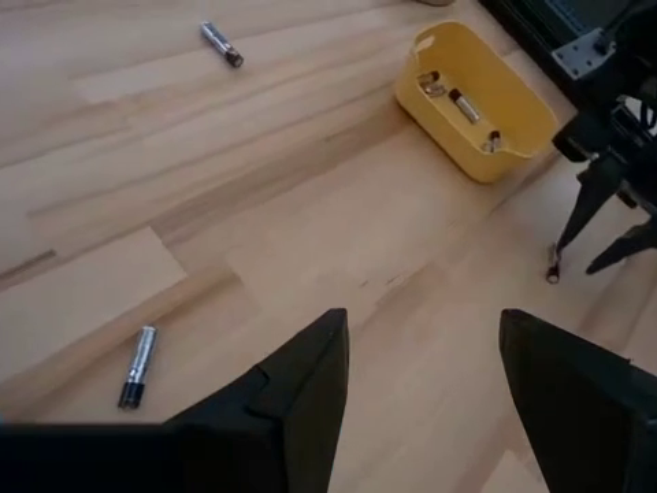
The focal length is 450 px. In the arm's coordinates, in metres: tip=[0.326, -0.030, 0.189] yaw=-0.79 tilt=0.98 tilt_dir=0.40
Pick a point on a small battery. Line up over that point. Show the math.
Small battery: pixel (132, 389)
Going straight down, the gripper lands at: (239, 431)
Offset right in the image ≈ -0.060 m
Offset up in the image ≈ 0.015 m
Image right, in the arm's axes = (cos(yaw), sin(yaw)) = (cos(-0.79), sin(-0.79)) = (0.704, -0.710)
Image up, in the arm's axes = (-sin(yaw), cos(yaw)) = (0.710, 0.704)
Move = offset right × image right + offset up × image up = -0.060 × (0.704, -0.710) + 0.015 × (0.710, 0.704) = (-0.032, 0.053) m
Target = tip + move = (0.326, -0.030) + (-0.032, 0.053) = (0.294, 0.023) m
Distance to move = √((-0.032)² + 0.053²) = 0.062 m
Lined up before moving (within 0.02 m)? 0.062 ≥ 0.02, so no
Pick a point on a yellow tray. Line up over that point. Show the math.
Yellow tray: pixel (449, 52)
Going straight down, the gripper lands at: (239, 431)
Offset right in the image ≈ 0.140 m
Offset up in the image ≈ 0.372 m
Image right, in the arm's axes = (cos(yaw), sin(yaw)) = (cos(-0.79), sin(-0.79)) = (0.704, -0.710)
Image up, in the arm's axes = (-sin(yaw), cos(yaw)) = (0.710, 0.704)
Move = offset right × image right + offset up × image up = 0.140 × (0.704, -0.710) + 0.372 × (0.710, 0.704) = (0.363, 0.162) m
Target = tip + move = (0.326, -0.030) + (0.363, 0.162) = (0.689, 0.132) m
Distance to move = √(0.363² + 0.162²) = 0.398 m
Lined up before moving (within 0.02 m)? 0.398 ≥ 0.02, so no
